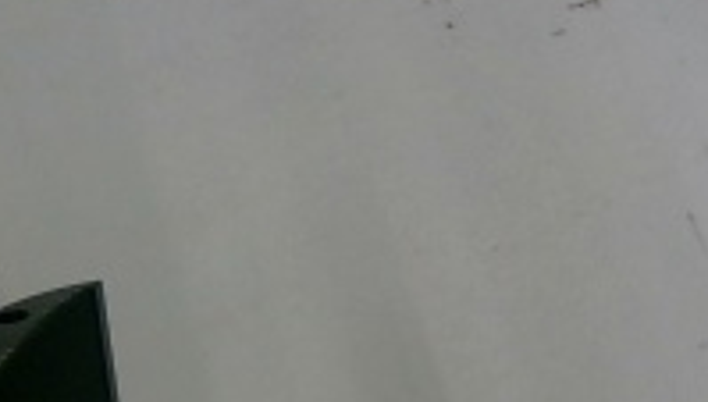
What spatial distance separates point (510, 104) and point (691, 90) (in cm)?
6.9

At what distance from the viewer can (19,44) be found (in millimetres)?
302

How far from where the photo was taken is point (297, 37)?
11.76 inches

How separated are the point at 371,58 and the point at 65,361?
221 millimetres

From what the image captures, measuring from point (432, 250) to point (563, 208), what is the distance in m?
0.050

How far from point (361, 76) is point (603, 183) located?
97 mm

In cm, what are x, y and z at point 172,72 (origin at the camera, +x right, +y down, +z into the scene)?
(-6.7, -4.7, 29.6)

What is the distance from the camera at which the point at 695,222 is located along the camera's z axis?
27.1 cm

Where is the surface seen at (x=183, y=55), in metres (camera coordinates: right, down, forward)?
(-0.063, -0.054, 0.298)

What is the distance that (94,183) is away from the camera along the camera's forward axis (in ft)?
0.932

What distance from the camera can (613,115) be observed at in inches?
11.20

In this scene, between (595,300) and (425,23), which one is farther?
(425,23)

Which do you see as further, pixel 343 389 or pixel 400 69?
pixel 400 69

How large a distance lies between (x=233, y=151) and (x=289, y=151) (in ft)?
0.068

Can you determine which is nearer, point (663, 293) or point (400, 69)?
point (663, 293)

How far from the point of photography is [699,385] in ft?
0.831

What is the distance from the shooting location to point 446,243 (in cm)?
27.2

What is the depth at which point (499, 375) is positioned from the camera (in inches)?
10.13

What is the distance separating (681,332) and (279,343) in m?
0.139

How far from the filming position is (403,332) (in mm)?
263

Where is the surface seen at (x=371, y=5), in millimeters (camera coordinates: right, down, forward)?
(7, -74, 302)
